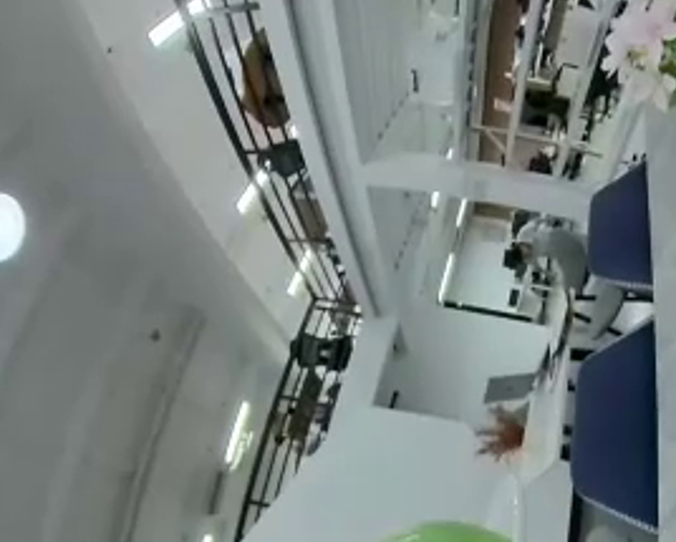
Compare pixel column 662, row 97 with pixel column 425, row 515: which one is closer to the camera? The closer one is pixel column 662, row 97.
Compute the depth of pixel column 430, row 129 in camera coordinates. Depth: 4.10 m.
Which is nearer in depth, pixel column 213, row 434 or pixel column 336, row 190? Pretty sure it's pixel column 336, row 190.
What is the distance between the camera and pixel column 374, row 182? Somewhere near 3.53 m.
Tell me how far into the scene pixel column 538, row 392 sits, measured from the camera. I'd estimate 1.23 m.
